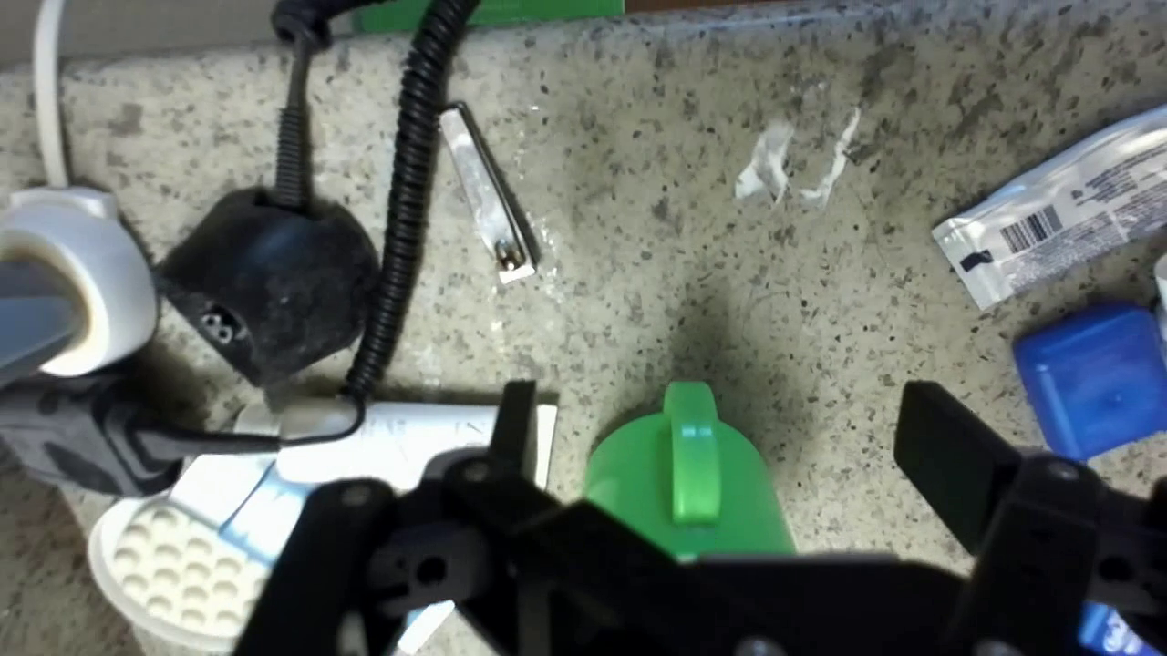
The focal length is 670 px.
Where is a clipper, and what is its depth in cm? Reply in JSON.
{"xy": [487, 197], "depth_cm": 21.2}
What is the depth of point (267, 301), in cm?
20.1
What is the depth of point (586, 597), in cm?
8.3
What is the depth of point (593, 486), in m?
0.22
